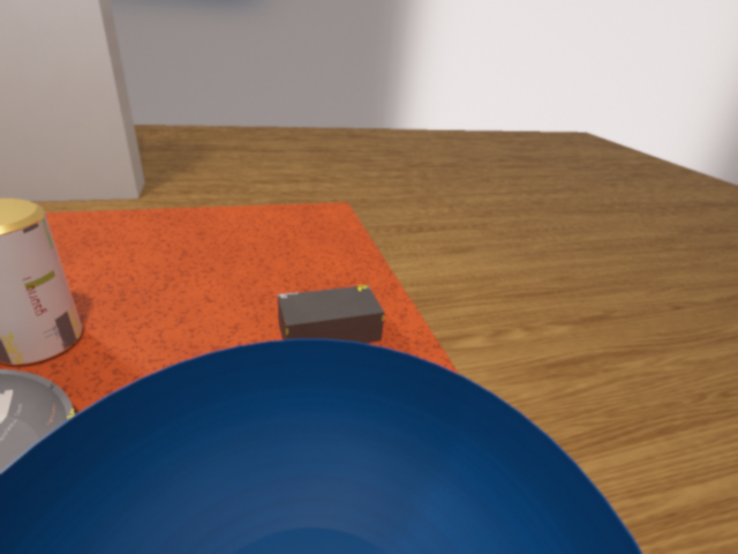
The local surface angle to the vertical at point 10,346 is 0°.
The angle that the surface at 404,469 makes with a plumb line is 40°.
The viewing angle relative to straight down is 59°.
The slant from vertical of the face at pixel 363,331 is 0°.
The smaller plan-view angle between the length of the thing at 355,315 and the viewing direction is 69°.
